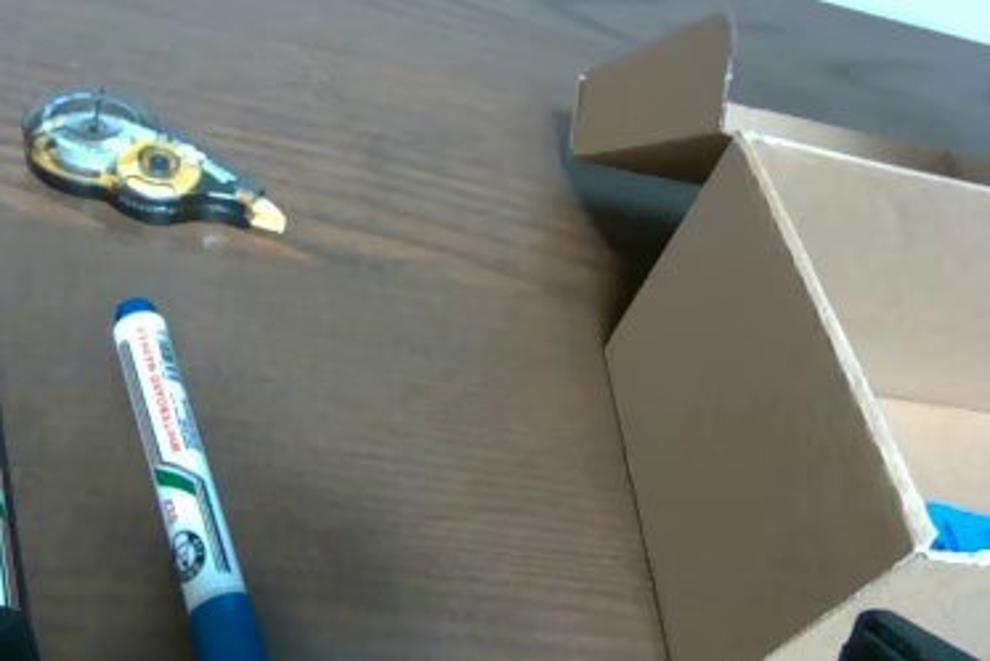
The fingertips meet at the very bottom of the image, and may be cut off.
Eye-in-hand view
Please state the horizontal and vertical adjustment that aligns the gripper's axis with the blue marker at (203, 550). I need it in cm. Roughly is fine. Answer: 6 to the left, 7 down
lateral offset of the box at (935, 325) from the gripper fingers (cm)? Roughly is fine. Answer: 19 to the right
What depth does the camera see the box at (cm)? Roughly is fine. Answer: 32
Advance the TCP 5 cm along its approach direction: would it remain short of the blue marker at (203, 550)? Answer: Yes
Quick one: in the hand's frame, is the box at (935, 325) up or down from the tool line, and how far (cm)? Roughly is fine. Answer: 6 down
